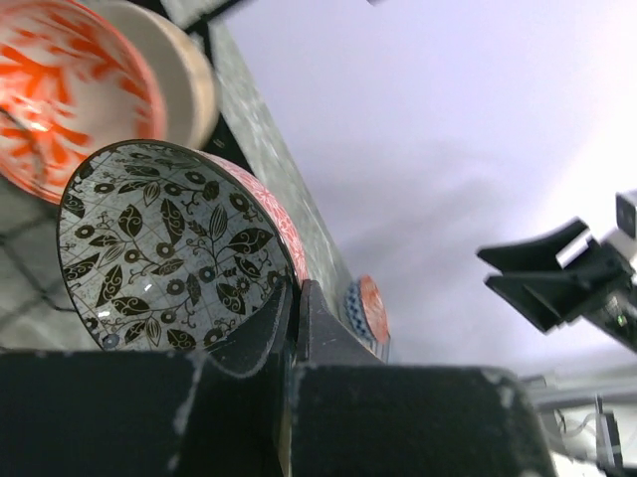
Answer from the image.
Could you work out the distance between the red-orange floral bowl at pixel (70, 89) and the cream bowl at pixel (184, 79) (cm)? Answer: 7.7 centimeters
Looking at this photo, what's the depth of point (313, 93) (cm)? Answer: 64.8 centimeters
Looking at this photo, what's the depth of the cream bowl at pixel (184, 79) (cm)? Answer: 24.6 centimeters
please estimate depth for point (314, 264)
Measure in cm. Answer: 62.8 centimeters
If I'm looking through this camera, how far away is point (334, 80) (cm)? Answer: 63.3 centimeters
In three-dimensional space, how far apart are point (314, 264) and point (497, 286) (cm)? Answer: 29.5 centimeters
Need depth of the red-orange floral bowl at pixel (70, 89) from the camera. Measure in cm. Answer: 25.1 centimeters
